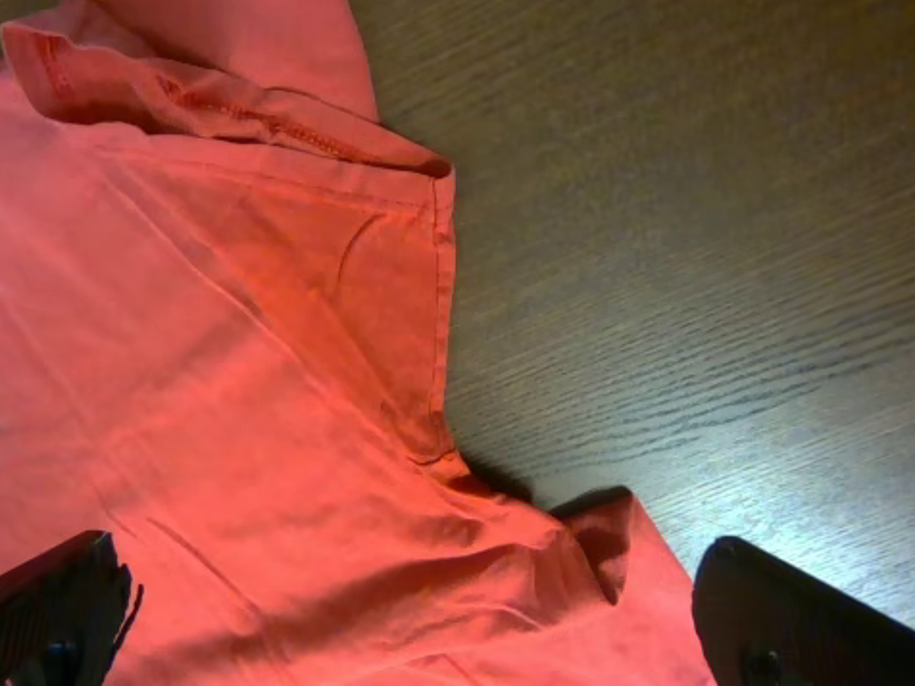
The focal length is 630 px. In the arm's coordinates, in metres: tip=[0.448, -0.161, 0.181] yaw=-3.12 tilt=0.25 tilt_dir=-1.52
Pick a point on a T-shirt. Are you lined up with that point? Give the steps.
T-shirt: pixel (129, 250)
Going straight down, the gripper lands at: (413, 342)
Offset right in the image ~ -0.125 m
Offset up in the image ~ 0.041 m
Image right, in the arm's axes = (cos(yaw), sin(yaw)) = (cos(-3.12), sin(-3.12)) = (-1.000, -0.022)
Image up, in the arm's axes = (-sin(yaw), cos(yaw)) = (0.022, -1.000)
Move = offset right * image right + offset up * image up = -0.125 * (-1.000, -0.022) + 0.041 * (0.022, -1.000) = (0.126, -0.038) m
Goal = tip + move = (0.448, -0.161) + (0.126, -0.038) = (0.574, -0.199) m
Length of the move = sqrt(0.126**2 + (-0.038)**2) = 0.132 m
Lined up (within 0.02 m)? 0.132 >= 0.02, so no
